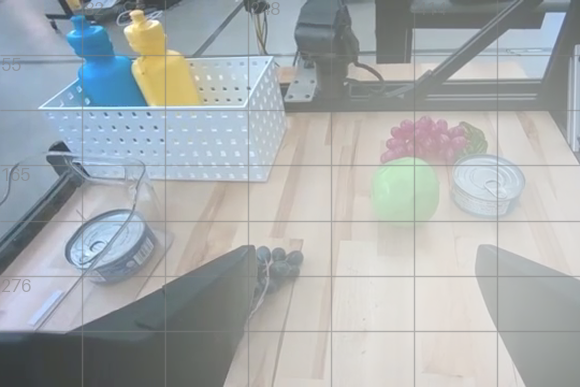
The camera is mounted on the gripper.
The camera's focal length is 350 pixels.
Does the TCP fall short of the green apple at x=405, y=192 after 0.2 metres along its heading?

yes

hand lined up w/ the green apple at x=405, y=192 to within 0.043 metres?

no

